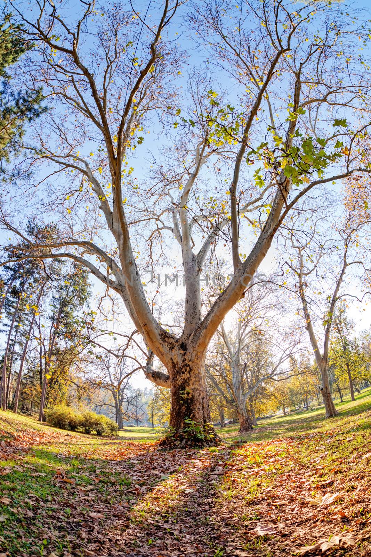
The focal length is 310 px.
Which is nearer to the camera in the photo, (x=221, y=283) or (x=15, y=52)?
(x=15, y=52)

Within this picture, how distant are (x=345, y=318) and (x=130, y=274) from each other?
25145 millimetres

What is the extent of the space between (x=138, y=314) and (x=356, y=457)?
5110 millimetres

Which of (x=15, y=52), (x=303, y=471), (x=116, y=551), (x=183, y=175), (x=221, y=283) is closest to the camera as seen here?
(x=116, y=551)

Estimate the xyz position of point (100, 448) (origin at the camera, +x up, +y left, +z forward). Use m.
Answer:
(-4.09, 2.05, 7.38)

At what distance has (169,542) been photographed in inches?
102

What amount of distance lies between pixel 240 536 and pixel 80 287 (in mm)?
14357

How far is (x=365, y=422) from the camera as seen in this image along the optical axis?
5469 mm

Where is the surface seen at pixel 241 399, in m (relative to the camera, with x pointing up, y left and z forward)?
(-6.93, -3.20, 17.50)

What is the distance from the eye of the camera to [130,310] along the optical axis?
7.89 metres

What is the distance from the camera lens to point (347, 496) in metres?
2.53

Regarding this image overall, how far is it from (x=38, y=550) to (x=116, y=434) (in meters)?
20.1

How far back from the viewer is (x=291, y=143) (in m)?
6.06

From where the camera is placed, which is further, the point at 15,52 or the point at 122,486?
the point at 15,52

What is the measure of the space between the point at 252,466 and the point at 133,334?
535 cm

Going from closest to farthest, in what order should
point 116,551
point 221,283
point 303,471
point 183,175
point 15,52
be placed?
point 116,551
point 303,471
point 15,52
point 183,175
point 221,283

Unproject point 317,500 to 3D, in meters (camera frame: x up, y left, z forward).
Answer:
(-2.00, -1.19, 2.75)

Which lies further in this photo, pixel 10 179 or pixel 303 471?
pixel 10 179

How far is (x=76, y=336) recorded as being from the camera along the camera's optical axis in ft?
27.3

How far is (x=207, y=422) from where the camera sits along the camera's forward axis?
23.6 feet

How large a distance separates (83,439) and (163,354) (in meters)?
6.52

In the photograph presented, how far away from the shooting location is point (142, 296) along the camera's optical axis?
288 inches

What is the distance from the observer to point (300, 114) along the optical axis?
2828mm
